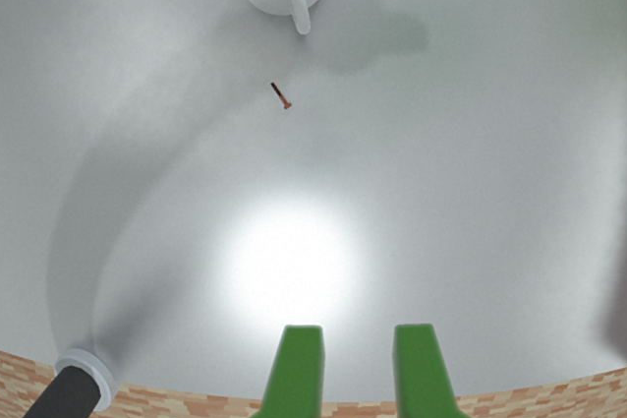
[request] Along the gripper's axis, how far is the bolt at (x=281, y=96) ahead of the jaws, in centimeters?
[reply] 28.3 cm.
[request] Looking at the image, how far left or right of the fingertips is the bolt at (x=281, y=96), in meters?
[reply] Left 0.070 m.
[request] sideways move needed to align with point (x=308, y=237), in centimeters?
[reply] Left 4.9 cm.
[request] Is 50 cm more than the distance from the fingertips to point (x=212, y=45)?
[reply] Yes.
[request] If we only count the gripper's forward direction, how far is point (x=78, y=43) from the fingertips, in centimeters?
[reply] 28.8 cm.
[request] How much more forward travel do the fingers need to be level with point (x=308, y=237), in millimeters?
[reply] 247 mm.
